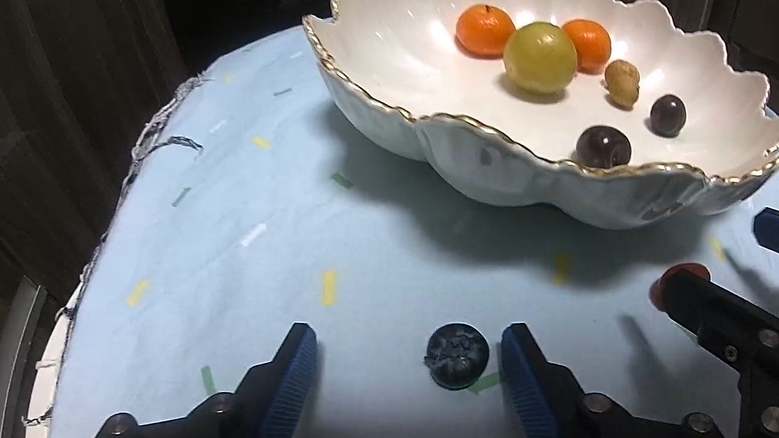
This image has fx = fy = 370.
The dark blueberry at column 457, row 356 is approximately 2.2 cm in width.
